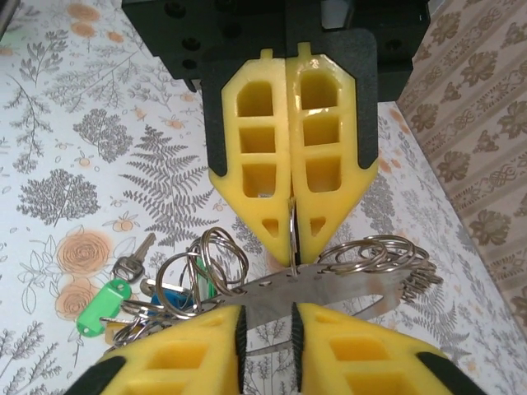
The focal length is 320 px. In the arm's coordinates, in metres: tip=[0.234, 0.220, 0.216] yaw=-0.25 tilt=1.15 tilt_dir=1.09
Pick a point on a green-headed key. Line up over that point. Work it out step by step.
Green-headed key: at (103, 304)
Where the gripper would land: below the picture
Error right in the picture ~ -0.044 m
Error up in the picture ~ 0.061 m
Picture right, in the arm's axes = (cos(yaw), sin(yaw)) = (cos(-0.25), sin(-0.25)) = (0.969, -0.247)
Picture up, in the arm's axes = (-sin(yaw), cos(yaw)) = (0.247, 0.969)
Move = error right * picture right + error up * picture up = -0.044 * (0.969, -0.247) + 0.061 * (0.247, 0.969) = (-0.028, 0.070) m
New position = tip + move = (0.234, 0.220) + (-0.028, 0.070) = (0.206, 0.290) m
Length of the move = sqrt((-0.028)**2 + 0.070**2) = 0.075 m
Lined up before the move (within 0.02 m)? 0.075 >= 0.02, so no
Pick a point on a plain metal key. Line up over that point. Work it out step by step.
Plain metal key: at (132, 262)
Where the gripper would land: below the picture
Error right in the picture ~ -0.031 m
Error up in the picture ~ 0.101 m
Picture right, in the arm's axes = (cos(yaw), sin(yaw)) = (cos(-0.25), sin(-0.25)) = (0.969, -0.247)
Picture up, in the arm's axes = (-sin(yaw), cos(yaw)) = (0.247, 0.969)
Move = error right * picture right + error up * picture up = -0.031 * (0.969, -0.247) + 0.101 * (0.247, 0.969) = (-0.005, 0.106) m
New position = tip + move = (0.234, 0.220) + (-0.005, 0.106) = (0.229, 0.326) m
Length of the move = sqrt((-0.005)**2 + 0.106**2) = 0.106 m
Lined up before the move (within 0.02 m)? 0.106 >= 0.02, so no
